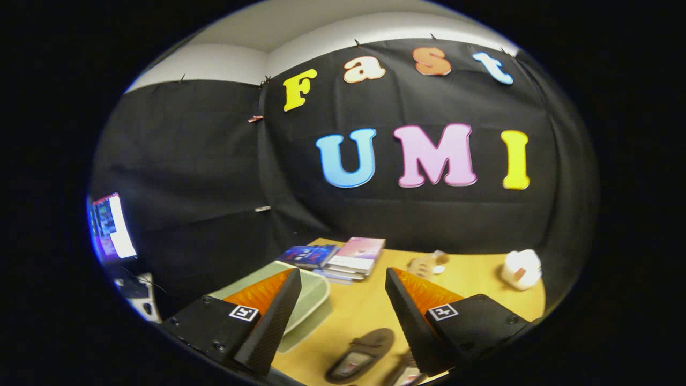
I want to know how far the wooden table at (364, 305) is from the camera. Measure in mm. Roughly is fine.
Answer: 447 mm.
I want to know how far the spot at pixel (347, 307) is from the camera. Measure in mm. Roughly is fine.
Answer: 446 mm.
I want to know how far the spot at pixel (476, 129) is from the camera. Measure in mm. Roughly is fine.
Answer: 555 mm.
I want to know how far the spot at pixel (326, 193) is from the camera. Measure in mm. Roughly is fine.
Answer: 1012 mm.
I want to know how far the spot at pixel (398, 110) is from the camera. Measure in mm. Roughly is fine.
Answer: 698 mm.
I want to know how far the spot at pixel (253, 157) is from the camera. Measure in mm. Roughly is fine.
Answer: 1155 mm.
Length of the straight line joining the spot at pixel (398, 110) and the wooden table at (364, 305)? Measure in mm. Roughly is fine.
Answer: 902 mm.
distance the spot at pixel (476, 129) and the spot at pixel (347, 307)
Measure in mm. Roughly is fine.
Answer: 930 mm.
